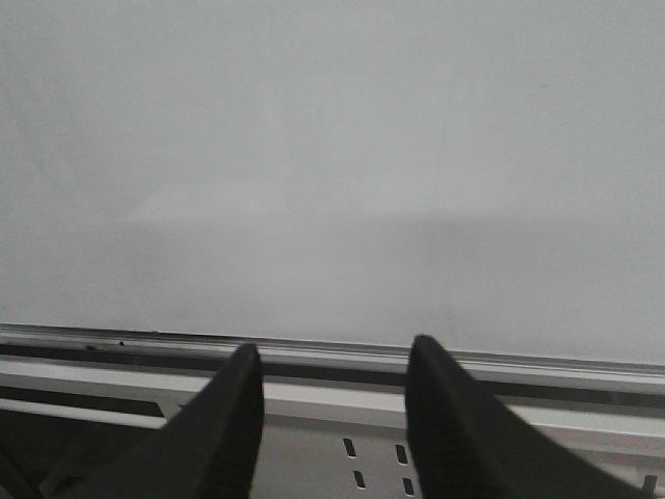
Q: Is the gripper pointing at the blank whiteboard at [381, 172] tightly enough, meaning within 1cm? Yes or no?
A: no
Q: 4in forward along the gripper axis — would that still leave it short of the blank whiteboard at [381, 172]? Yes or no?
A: yes
